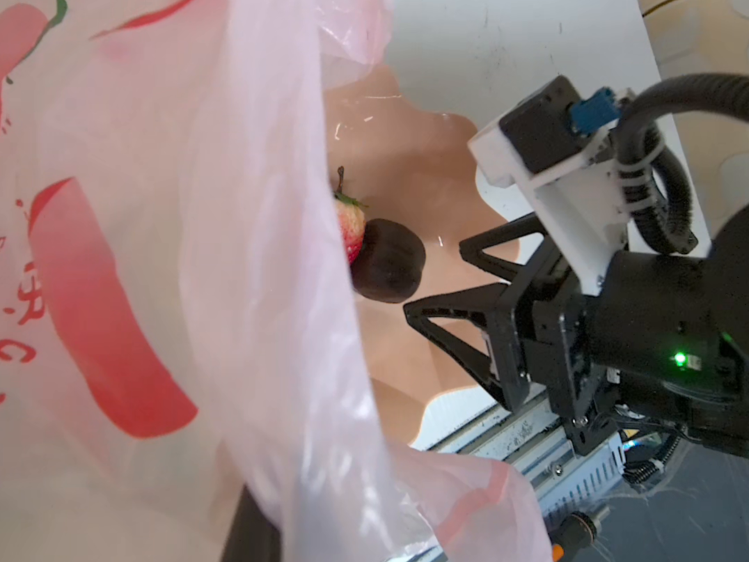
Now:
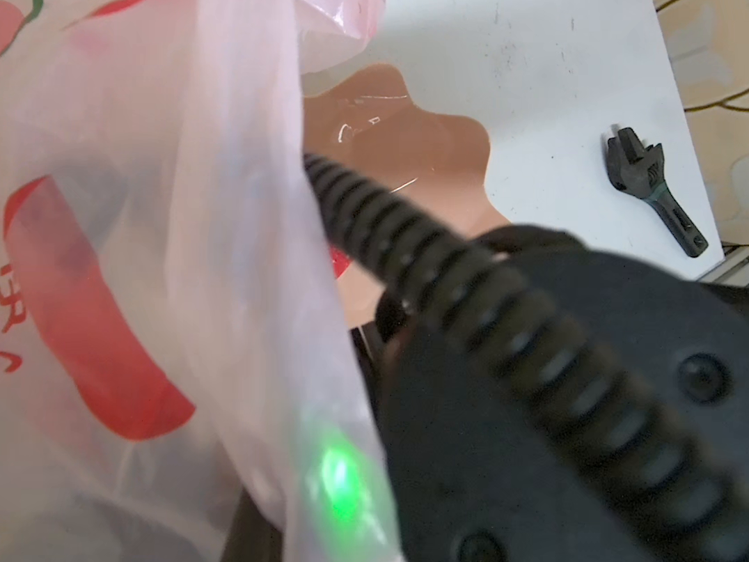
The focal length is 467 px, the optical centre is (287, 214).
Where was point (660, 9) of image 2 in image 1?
[647, 14]
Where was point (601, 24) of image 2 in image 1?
[589, 28]
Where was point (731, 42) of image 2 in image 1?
[716, 45]
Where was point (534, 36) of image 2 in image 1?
[523, 39]
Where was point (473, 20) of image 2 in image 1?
[464, 24]
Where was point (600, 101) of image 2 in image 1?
hidden
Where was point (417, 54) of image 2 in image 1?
[409, 56]
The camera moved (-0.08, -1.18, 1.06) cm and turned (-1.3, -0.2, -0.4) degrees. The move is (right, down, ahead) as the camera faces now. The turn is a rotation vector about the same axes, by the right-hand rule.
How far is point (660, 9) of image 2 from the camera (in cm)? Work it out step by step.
Match in image 1: (647, 14)
Lens distortion: small, but non-square pixels can throw off triangulation
Estimated depth ≈ 63.8 cm
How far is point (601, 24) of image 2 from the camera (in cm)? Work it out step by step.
Match in image 1: (589, 28)
Lens distortion: small, but non-square pixels can throw off triangulation
Estimated depth ≈ 55.1 cm
